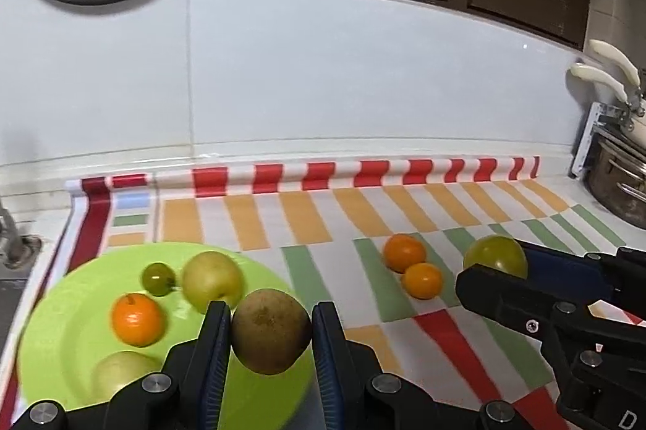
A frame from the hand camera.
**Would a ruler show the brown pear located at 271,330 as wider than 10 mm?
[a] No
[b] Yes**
[b] Yes

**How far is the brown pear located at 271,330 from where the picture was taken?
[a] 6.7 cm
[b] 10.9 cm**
[b] 10.9 cm

